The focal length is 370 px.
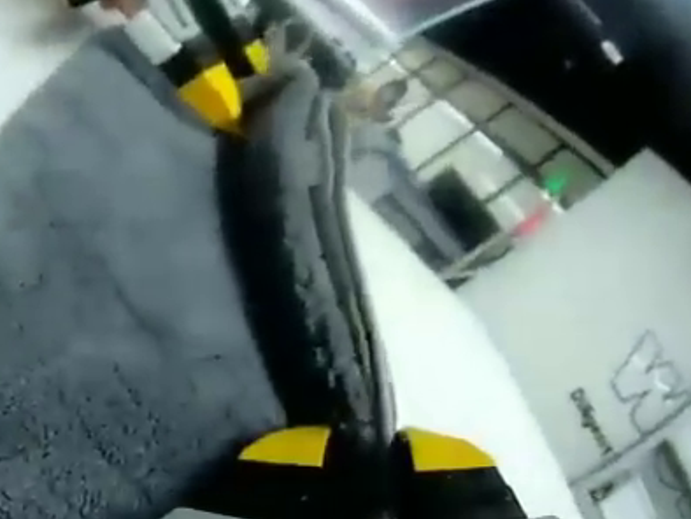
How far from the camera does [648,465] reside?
1477mm

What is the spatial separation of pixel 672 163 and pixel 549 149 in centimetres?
162.5

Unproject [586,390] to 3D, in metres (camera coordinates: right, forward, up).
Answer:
(1.629, 2.030, -0.896)

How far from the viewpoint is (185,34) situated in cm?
15.7

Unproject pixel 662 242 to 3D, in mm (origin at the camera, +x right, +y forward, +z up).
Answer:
(2310, 1992, 120)

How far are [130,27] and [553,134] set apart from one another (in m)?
4.422

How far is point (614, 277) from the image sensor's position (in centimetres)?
216.7

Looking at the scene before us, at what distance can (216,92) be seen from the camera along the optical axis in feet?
0.582

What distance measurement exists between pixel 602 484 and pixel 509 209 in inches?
111.43

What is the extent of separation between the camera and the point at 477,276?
2.747 m

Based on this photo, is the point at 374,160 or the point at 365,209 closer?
the point at 365,209

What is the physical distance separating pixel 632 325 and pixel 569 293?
55.0 centimetres

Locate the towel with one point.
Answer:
[55,348]

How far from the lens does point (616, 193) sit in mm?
2278

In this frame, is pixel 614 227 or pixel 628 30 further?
pixel 614 227

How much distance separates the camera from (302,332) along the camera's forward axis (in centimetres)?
12.9

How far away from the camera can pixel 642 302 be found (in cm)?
198.9

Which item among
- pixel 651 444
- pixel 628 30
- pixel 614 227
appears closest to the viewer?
pixel 628 30
